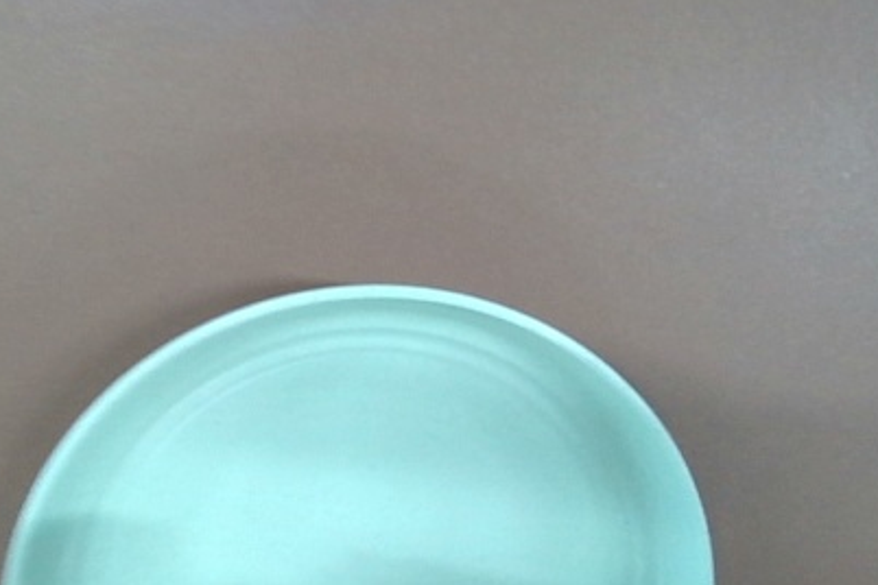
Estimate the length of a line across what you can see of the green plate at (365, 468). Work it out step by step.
Actual size: about 18.6 cm
Opposite edges: (15, 531), (707, 545)
Size in pixels = sqrt((707 - 15)^2 + (545 - 531)^2) = 692 px
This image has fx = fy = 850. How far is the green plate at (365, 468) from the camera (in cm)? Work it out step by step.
Depth = focal length * actual size / size in pixels = 850 * 18.6 / 692 = 22.8 cm
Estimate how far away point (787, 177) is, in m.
0.239
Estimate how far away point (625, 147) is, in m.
0.233
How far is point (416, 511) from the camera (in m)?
0.246
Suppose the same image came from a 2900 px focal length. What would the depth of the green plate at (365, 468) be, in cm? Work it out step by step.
Depth = focal length * actual size / size in pixels = 2900 * 18.6 / 692 = 77.9 cm
